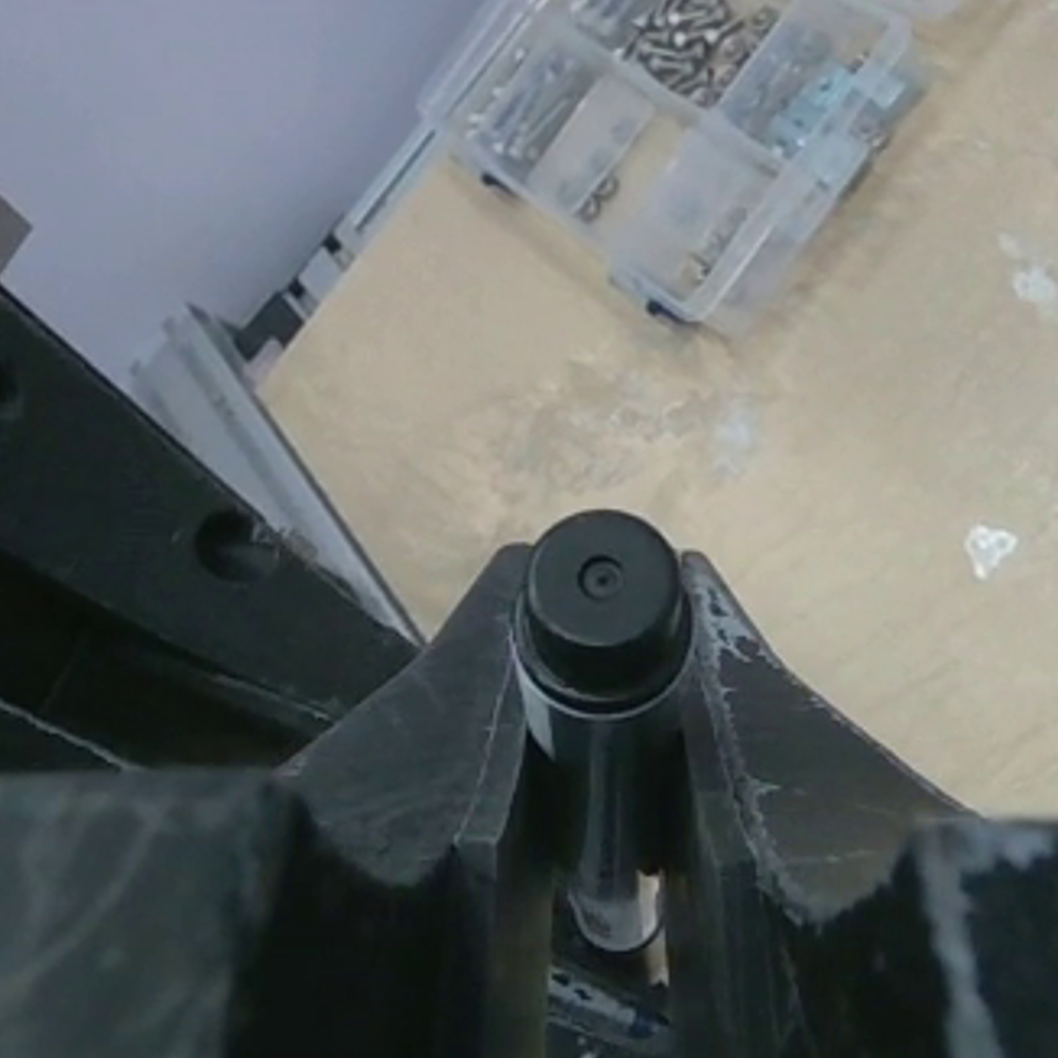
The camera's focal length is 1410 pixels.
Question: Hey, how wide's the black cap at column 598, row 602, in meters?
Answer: 0.012 meters or so.

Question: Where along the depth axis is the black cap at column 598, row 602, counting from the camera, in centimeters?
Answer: 10.2 centimeters or so.

